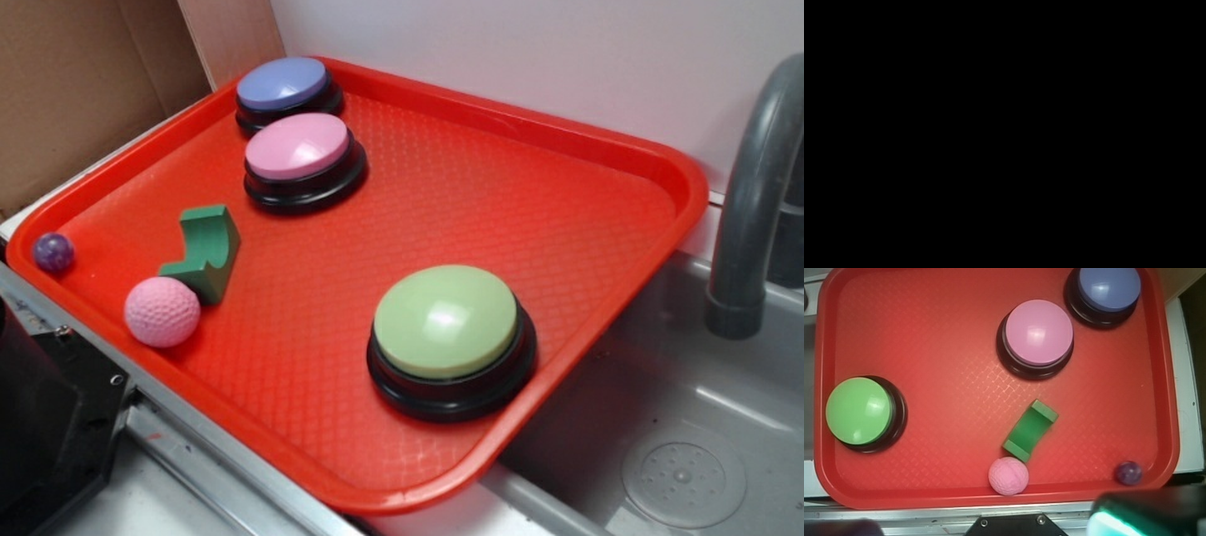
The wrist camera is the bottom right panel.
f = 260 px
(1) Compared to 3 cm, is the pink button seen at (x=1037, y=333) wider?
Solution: yes
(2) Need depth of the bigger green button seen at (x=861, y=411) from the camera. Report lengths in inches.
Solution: About 10.3 in.
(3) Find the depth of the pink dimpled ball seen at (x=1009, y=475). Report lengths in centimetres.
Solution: I'd estimate 27.1 cm.
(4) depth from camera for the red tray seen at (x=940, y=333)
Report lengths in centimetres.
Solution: Estimated at 30.5 cm.
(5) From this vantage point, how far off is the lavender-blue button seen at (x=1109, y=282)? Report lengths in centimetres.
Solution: Approximately 27.3 cm.
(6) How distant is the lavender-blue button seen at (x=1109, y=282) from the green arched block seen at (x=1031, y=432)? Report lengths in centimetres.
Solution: I get 18.3 cm.
